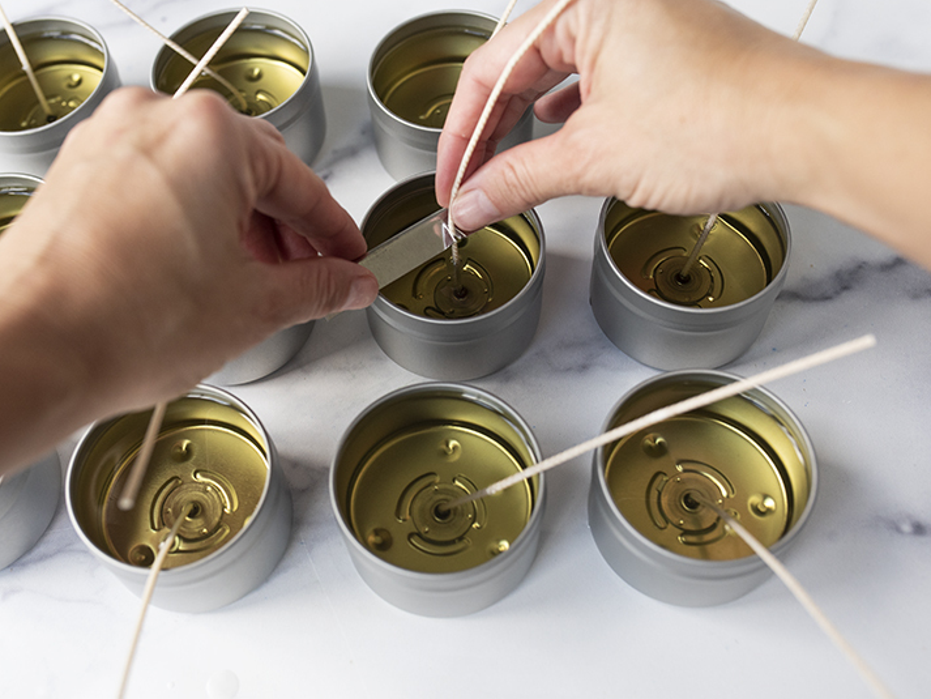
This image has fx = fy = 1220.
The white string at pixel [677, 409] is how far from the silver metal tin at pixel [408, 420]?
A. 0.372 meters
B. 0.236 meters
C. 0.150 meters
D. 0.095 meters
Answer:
D. 0.095 meters
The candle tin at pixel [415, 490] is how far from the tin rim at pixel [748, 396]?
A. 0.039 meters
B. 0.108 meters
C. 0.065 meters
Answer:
B. 0.108 meters
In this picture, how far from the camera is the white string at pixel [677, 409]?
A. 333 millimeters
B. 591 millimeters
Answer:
A. 333 millimeters
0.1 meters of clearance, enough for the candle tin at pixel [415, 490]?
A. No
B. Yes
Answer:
B. Yes
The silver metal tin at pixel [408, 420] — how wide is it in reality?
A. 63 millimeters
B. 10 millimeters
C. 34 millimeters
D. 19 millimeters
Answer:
A. 63 millimeters
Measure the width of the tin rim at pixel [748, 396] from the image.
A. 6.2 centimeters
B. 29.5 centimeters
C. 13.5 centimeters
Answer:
A. 6.2 centimeters
